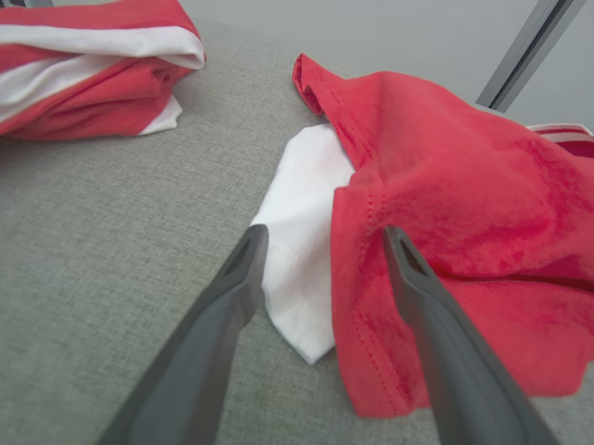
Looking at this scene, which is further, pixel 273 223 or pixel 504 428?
pixel 273 223

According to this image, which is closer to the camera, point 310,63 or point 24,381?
point 24,381

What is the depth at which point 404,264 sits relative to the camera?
8.2cm

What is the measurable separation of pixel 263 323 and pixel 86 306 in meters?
0.067

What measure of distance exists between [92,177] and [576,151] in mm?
293

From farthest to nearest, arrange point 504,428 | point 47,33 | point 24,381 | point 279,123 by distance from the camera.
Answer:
point 279,123
point 47,33
point 24,381
point 504,428

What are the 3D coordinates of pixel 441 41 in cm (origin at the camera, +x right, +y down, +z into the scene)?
(26.0, -32.9, 50.7)

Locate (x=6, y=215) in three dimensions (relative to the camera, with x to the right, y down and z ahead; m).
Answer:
(-0.127, -0.003, 0.143)

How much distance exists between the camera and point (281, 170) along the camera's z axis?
0.560 feet

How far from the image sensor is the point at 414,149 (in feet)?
0.440

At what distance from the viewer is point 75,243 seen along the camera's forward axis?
13.8 centimetres

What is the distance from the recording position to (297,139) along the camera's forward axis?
190 millimetres

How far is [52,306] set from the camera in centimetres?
12.2

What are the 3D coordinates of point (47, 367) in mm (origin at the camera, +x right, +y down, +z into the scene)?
(-84, 49, 110)

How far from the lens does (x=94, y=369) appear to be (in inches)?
4.36

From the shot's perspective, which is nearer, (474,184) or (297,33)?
(474,184)

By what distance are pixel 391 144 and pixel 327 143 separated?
44mm

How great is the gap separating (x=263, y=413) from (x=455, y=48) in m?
0.630

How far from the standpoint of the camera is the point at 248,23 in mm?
608

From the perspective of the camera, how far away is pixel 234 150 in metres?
0.186

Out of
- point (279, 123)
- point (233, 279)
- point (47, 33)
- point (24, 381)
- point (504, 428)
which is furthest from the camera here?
point (279, 123)

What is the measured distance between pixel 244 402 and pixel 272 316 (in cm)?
3.0

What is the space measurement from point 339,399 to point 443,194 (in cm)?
8.8
